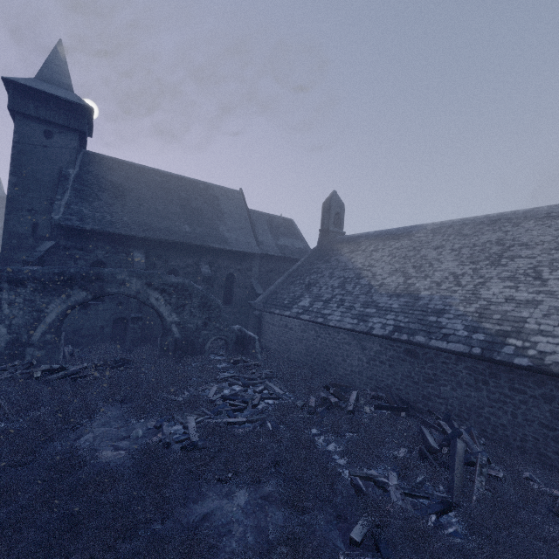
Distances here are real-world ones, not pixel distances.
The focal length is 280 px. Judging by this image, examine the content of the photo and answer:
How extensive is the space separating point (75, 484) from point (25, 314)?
10034mm

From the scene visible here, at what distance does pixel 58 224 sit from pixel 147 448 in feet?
46.8

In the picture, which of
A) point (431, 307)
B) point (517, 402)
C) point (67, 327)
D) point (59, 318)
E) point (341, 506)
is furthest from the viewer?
point (67, 327)

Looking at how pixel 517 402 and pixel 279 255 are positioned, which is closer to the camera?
pixel 517 402

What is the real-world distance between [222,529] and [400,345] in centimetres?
866

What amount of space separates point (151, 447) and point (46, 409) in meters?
4.26

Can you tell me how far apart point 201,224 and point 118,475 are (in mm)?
17794

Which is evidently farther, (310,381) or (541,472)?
(310,381)

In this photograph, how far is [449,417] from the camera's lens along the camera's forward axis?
9.32 metres

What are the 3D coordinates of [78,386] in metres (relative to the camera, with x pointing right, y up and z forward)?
(-7.35, -3.91, 10.20)

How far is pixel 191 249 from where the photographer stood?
20.0m

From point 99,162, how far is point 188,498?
2208 cm

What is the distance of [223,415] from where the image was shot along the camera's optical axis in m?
9.50

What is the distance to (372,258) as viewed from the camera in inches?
680

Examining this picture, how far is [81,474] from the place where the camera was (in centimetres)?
565

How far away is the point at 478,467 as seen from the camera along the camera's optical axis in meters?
6.68

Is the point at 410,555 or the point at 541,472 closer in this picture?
the point at 410,555

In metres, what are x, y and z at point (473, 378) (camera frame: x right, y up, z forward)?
(6.25, -3.19, 8.98)

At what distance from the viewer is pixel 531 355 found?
793 cm

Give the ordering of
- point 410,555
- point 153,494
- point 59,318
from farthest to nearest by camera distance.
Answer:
1. point 59,318
2. point 153,494
3. point 410,555

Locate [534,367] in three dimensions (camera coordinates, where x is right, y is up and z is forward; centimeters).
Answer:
(698, -240, 764)

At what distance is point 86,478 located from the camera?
571 cm

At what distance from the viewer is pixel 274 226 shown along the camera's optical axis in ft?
88.8
